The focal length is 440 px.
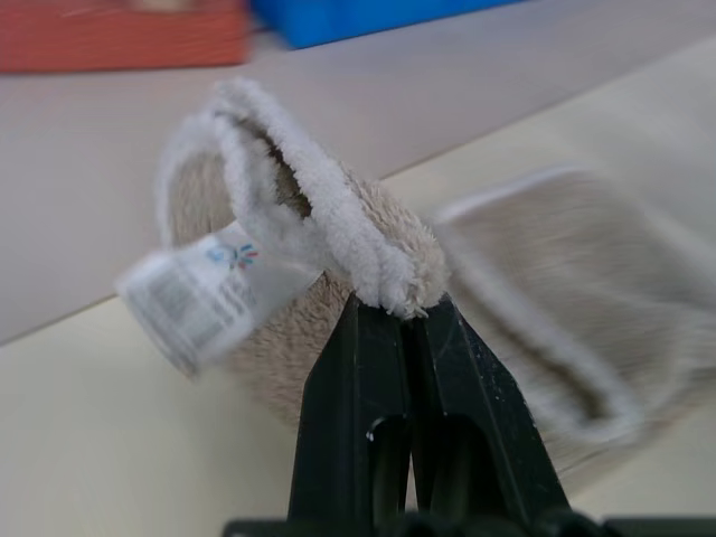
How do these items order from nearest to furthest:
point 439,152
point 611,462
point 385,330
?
1. point 385,330
2. point 611,462
3. point 439,152

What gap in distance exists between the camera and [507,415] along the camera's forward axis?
62mm

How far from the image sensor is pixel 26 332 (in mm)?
195

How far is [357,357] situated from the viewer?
0.217 ft

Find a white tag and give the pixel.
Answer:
(201, 294)

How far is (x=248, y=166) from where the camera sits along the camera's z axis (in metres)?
0.092

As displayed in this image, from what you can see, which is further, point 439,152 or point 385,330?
point 439,152

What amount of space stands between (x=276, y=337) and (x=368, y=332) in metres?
0.063

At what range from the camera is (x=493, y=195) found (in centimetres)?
26.1

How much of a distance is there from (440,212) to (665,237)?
128 millimetres

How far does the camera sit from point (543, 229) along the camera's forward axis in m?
0.243

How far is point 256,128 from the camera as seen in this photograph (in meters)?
0.092

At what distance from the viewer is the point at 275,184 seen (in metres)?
0.094

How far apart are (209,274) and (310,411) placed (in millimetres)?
57

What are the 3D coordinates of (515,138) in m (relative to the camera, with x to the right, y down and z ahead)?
(0.110, -0.092, 0.307)

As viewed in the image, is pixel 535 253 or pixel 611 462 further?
pixel 535 253

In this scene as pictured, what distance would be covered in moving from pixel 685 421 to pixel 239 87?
0.670ft

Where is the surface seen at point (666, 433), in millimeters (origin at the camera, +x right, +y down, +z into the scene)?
(122, 65, 173)
